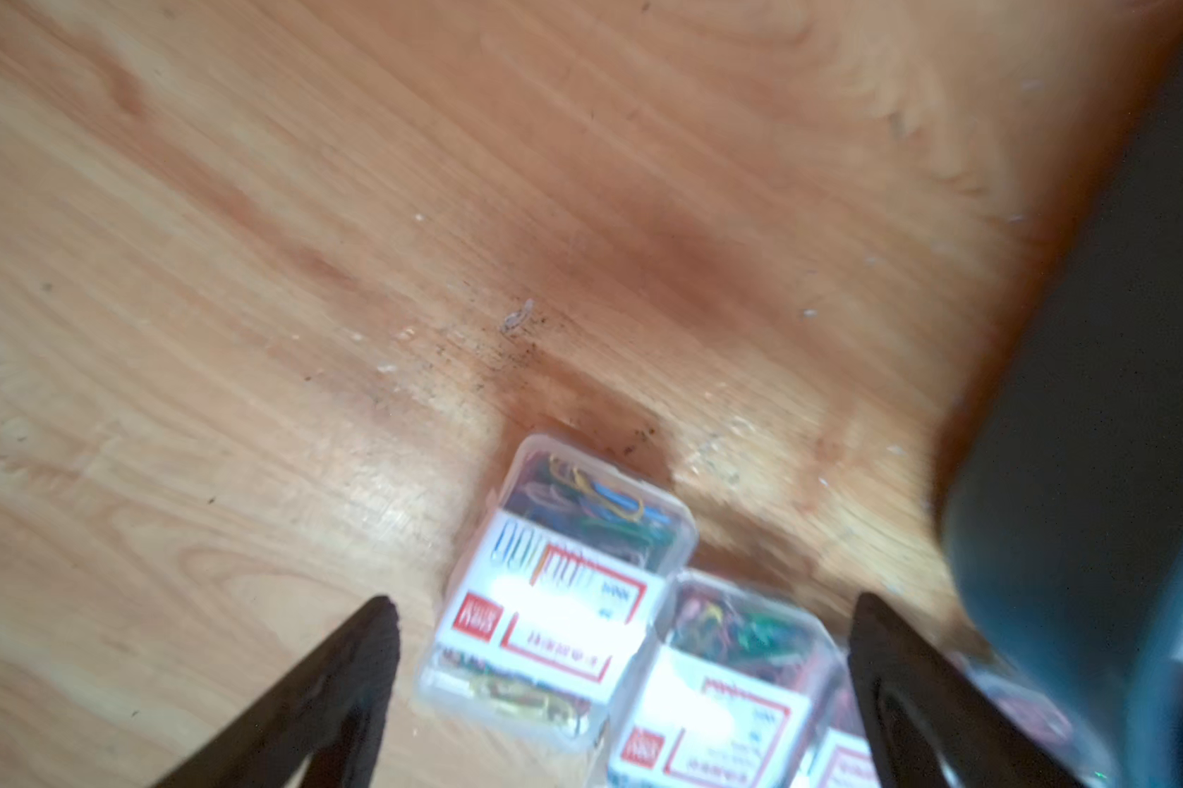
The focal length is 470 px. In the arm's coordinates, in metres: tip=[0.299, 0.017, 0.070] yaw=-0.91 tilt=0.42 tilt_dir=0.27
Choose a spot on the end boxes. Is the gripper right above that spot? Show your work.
End boxes: pixel (561, 587)
Where the gripper would land: (607, 557)
Offset right in the image: about -0.011 m
Offset up in the image: about -0.006 m
Image right, in the arm's axes = (cos(yaw), sin(yaw)) = (cos(-0.91), sin(-0.91)) = (0.614, -0.790)
Image up, in the arm's axes = (-sin(yaw), cos(yaw)) = (0.790, 0.614)
Move = offset right * image right + offset up * image up = -0.011 * (0.614, -0.790) + (-0.006) * (0.790, 0.614) = (-0.011, 0.005) m
Target = tip + move = (0.299, 0.017) + (-0.011, 0.005) = (0.288, 0.022) m
Length of the move = sqrt((-0.011)^2 + 0.005^2) = 0.012 m
Lined up (within 0.02 m)? 0.012 < 0.02, so yes
